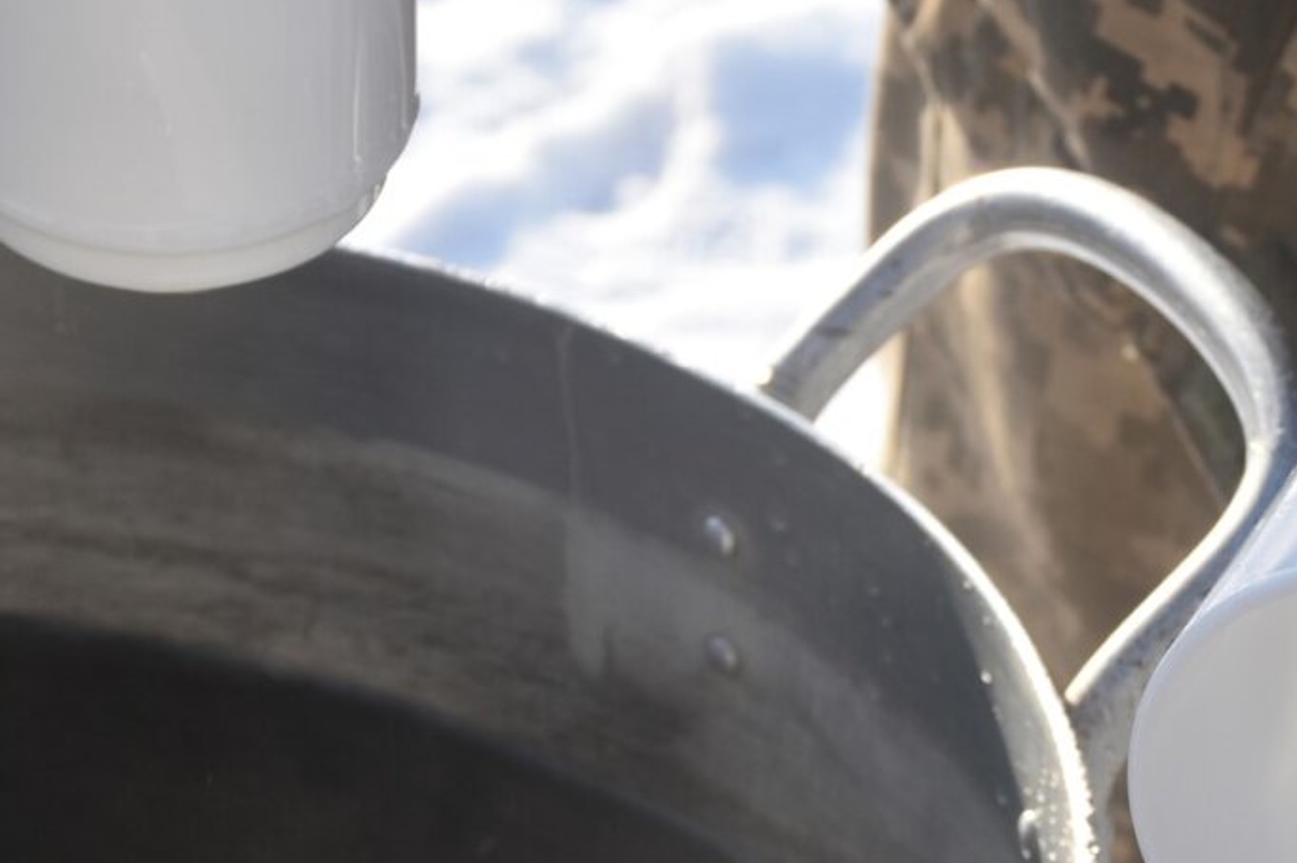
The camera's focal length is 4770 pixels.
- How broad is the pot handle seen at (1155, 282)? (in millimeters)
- around 70mm
